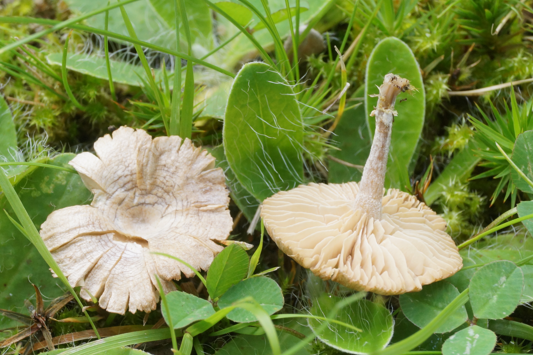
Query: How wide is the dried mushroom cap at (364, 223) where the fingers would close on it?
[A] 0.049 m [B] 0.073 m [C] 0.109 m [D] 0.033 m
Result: [D]
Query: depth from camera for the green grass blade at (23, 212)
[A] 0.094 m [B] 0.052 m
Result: [A]
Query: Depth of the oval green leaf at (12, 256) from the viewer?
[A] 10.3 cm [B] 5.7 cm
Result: [A]
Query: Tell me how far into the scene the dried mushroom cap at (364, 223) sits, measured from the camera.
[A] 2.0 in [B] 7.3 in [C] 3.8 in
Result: [C]
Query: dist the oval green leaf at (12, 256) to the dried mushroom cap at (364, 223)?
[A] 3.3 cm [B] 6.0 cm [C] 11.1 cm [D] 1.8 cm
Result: [B]
